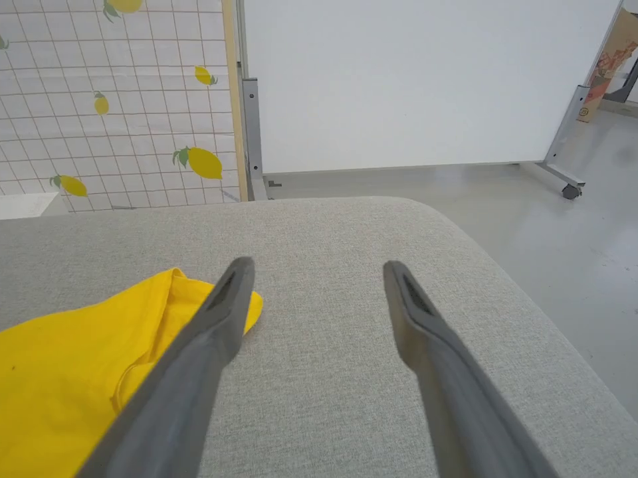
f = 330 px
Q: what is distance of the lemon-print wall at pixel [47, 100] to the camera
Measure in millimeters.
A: around 665 millimeters
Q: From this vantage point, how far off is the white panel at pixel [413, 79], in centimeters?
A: around 99.1 centimeters
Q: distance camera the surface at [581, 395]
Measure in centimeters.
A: around 25.5 centimeters
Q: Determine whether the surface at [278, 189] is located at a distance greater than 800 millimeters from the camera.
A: yes
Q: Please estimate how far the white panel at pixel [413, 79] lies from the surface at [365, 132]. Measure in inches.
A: around 8.2 inches
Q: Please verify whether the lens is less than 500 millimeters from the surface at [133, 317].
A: yes
